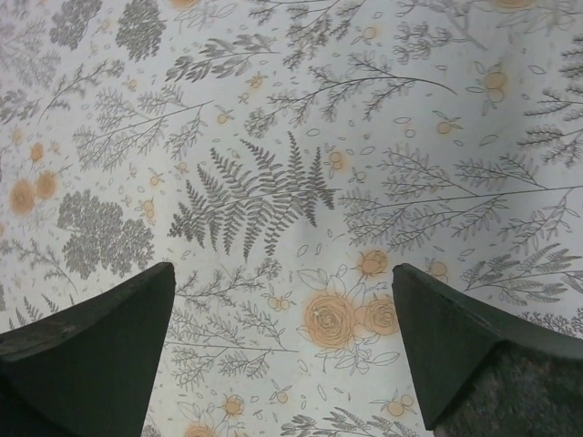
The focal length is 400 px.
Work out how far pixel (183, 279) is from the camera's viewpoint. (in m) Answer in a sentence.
Pixel (183, 279) lies at roughly 0.353 metres from the camera.
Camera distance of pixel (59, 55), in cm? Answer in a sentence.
The estimated depth of pixel (59, 55) from the camera is 41.0 centimetres.
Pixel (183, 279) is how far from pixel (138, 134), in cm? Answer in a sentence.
The distance of pixel (138, 134) from pixel (183, 279) is about 14.4 centimetres.
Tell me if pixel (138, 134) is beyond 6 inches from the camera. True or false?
true
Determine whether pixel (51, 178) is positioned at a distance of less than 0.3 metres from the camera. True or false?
false
